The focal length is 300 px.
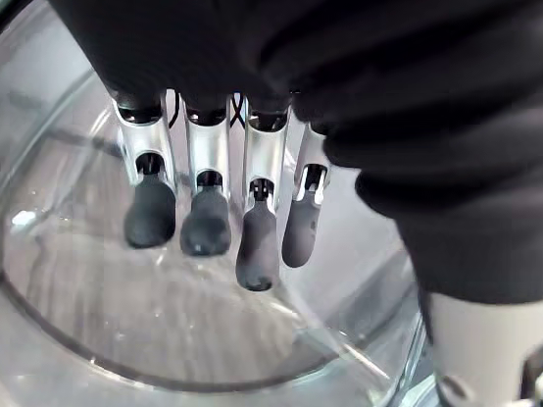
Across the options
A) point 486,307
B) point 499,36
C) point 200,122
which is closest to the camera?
point 499,36

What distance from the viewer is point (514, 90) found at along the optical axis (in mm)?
37

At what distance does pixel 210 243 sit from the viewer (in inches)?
4.47

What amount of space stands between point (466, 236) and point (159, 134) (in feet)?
0.345

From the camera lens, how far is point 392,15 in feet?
0.124

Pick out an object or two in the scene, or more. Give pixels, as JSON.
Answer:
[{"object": "curved door glass", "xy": [143, 349]}]

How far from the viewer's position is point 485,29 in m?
0.035

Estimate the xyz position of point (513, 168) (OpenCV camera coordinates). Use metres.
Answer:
(0.033, -0.005, 0.042)

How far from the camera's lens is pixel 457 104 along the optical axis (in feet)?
0.130

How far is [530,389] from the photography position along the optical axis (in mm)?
66

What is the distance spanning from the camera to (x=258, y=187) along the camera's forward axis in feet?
0.442

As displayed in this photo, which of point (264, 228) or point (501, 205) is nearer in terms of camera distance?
point (501, 205)

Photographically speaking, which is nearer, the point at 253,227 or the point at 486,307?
the point at 486,307

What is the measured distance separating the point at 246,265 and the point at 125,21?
4.05 inches

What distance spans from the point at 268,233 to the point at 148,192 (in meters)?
0.055

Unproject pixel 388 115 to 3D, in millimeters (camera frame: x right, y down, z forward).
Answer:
(17, -13, 45)

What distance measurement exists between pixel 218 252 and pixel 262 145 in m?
0.046

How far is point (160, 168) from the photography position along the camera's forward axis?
12.4 cm
